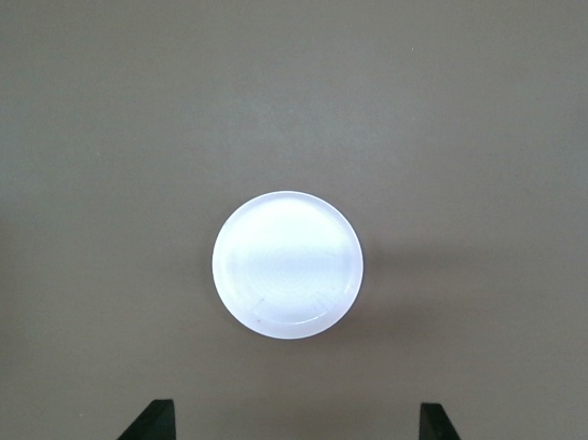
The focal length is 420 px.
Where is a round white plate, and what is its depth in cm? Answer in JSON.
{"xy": [288, 264], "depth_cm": 52.2}
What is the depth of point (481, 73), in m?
0.499
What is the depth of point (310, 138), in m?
0.508
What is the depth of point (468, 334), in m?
0.545
